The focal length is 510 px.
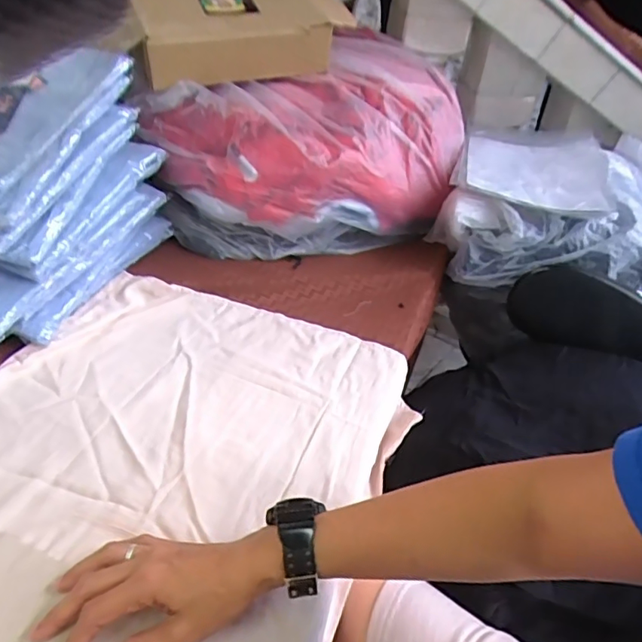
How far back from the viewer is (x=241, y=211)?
2.357 feet

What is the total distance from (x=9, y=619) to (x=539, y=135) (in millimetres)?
1069

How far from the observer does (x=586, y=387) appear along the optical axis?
24.83 inches

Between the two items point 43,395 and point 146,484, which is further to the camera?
point 43,395

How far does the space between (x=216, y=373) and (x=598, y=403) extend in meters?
0.460

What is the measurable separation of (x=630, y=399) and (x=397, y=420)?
28.0cm

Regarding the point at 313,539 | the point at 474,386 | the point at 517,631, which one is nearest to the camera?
the point at 313,539

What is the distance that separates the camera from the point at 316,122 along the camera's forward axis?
720mm

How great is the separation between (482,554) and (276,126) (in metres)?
0.572

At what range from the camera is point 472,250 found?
772 millimetres

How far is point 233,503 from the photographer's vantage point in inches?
19.29

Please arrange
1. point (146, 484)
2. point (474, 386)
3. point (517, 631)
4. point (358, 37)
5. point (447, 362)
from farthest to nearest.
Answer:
point (447, 362) > point (358, 37) > point (474, 386) > point (517, 631) > point (146, 484)

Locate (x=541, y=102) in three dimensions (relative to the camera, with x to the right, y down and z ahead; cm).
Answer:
(46.5, -46.2, 107.5)

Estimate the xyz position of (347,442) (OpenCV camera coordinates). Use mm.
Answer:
(30, 135, 563)

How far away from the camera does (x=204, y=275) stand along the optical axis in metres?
0.755

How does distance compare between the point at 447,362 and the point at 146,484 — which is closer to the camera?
the point at 146,484

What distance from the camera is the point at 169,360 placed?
24.82 inches

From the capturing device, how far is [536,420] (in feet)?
1.972

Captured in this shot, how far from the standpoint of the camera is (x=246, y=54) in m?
0.724

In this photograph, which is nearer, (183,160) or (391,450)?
(391,450)

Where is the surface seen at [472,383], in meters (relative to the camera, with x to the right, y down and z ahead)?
(0.202, 0.083, 0.681)

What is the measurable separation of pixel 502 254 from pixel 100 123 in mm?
585

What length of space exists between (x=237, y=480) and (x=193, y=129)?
483 mm
